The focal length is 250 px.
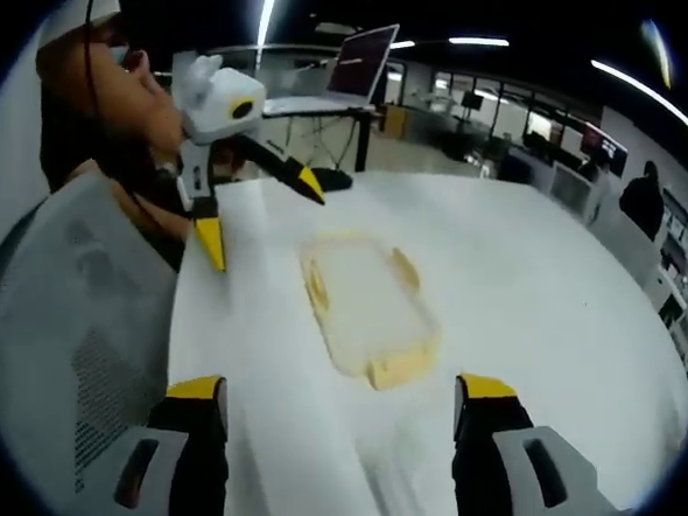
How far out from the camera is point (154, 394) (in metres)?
0.141

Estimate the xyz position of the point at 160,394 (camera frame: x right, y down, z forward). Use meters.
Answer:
(-0.157, 0.116, 0.143)

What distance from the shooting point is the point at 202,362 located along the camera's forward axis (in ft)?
0.566

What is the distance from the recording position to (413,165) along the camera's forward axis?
323.5 cm

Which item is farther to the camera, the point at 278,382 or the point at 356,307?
the point at 356,307

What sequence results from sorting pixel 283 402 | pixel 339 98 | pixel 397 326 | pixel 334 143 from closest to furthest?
pixel 283 402
pixel 397 326
pixel 339 98
pixel 334 143

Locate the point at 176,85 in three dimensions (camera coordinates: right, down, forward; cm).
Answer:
(-15.9, -16.7, 15.2)

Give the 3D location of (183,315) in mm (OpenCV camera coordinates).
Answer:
(-160, 57, 204)

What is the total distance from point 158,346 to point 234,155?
8.65 inches

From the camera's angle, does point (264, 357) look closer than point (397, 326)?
Yes

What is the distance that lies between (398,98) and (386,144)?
4.872 feet

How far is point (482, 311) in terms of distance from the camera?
0.827ft

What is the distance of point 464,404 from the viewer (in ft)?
0.251

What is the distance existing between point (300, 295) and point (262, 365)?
3.33 inches

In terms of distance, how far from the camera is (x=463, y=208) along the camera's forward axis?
47.2 cm

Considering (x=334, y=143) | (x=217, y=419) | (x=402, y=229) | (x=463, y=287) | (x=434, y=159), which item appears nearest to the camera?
(x=217, y=419)

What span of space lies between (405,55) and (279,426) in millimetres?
6220

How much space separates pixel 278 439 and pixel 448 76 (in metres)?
5.970

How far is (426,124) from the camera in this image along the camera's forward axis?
415.1 centimetres

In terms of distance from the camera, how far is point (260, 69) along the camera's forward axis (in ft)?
13.175

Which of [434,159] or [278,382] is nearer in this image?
[278,382]

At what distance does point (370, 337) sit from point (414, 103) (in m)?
5.453

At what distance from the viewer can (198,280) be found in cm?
24.3
